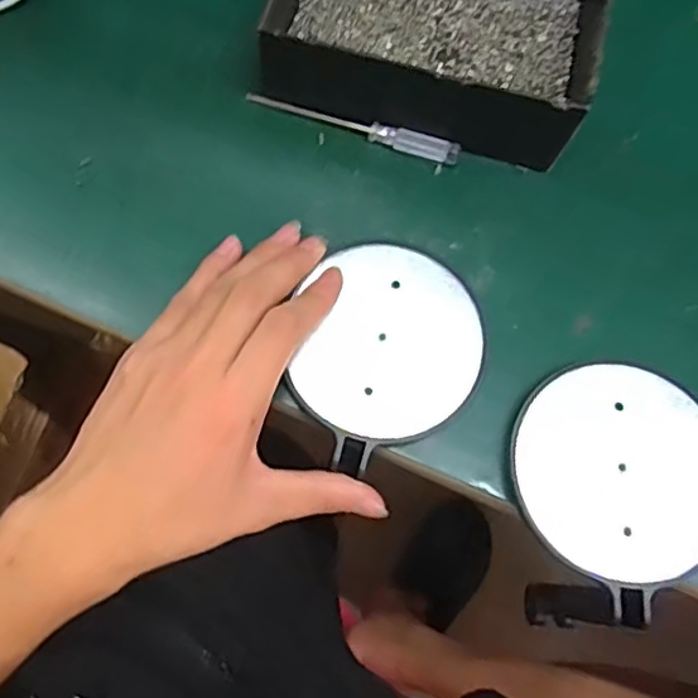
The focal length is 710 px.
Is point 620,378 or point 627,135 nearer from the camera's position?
point 620,378

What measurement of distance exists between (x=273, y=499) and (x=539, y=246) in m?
0.187

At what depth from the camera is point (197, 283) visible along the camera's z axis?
1.092ft

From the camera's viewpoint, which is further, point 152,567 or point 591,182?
point 591,182

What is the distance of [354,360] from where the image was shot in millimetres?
337

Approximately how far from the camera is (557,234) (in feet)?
1.228

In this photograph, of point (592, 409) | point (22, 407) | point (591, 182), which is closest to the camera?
point (592, 409)

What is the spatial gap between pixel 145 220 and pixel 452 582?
764 millimetres

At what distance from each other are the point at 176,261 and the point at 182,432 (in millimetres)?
102

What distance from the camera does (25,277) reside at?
34.0cm

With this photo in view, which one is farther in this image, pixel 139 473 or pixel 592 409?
pixel 592 409

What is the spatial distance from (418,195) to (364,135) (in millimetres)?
44

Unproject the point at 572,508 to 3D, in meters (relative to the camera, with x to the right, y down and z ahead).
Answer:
(0.098, 0.070, 0.328)

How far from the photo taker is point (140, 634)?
44.6 cm

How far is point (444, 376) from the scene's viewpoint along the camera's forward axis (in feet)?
1.110

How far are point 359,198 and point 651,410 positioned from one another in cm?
17.4

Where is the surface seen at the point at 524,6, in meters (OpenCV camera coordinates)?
(0.098, -0.192, 0.395)

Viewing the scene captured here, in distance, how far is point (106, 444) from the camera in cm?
29.5

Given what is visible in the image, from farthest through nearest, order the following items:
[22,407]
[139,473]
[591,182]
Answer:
[22,407]
[591,182]
[139,473]

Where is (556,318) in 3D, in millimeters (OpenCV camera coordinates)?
(102, -16, 361)

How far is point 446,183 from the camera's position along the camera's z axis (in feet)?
1.223

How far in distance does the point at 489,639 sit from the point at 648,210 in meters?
0.699

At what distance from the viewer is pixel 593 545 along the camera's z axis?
12.71 inches
